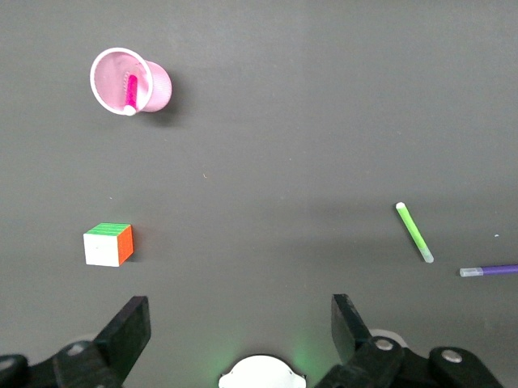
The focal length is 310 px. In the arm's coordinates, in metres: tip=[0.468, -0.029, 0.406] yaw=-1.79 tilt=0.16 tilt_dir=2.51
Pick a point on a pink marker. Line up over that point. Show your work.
Pink marker: at (130, 107)
Spot straight below the gripper: (270, 179)
Error right in the image ≈ -0.186 m
Error up in the image ≈ 0.123 m
Image right, in the arm's axes = (cos(yaw), sin(yaw)) = (cos(-1.79), sin(-1.79)) = (-0.217, -0.976)
Image up, in the arm's axes = (-sin(yaw), cos(yaw)) = (0.976, -0.217)
Move = error right * image right + error up * image up = -0.186 * (-0.217, -0.976) + 0.123 * (0.976, -0.217) = (0.160, 0.155) m
Goal = tip + move = (0.468, -0.029) + (0.160, 0.155) = (0.628, 0.126) m
Distance to move = sqrt(0.160^2 + 0.155^2) = 0.223 m
Lined up already (within 0.02 m)? 0.223 >= 0.02, so no
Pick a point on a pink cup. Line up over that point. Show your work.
Pink cup: at (116, 64)
Spot straight below the gripper: (270, 179)
Error right in the image ≈ -0.224 m
Error up in the image ≈ 0.189 m
Image right, in the arm's axes = (cos(yaw), sin(yaw)) = (cos(-1.79), sin(-1.79)) = (-0.217, -0.976)
Image up, in the arm's axes = (-sin(yaw), cos(yaw)) = (0.976, -0.217)
Move = error right * image right + error up * image up = -0.224 * (-0.217, -0.976) + 0.189 * (0.976, -0.217) = (0.233, 0.178) m
Goal = tip + move = (0.468, -0.029) + (0.233, 0.178) = (0.701, 0.149) m
Distance to move = sqrt(0.233^2 + 0.178^2) = 0.293 m
Lined up already (within 0.02 m)? 0.293 >= 0.02, so no
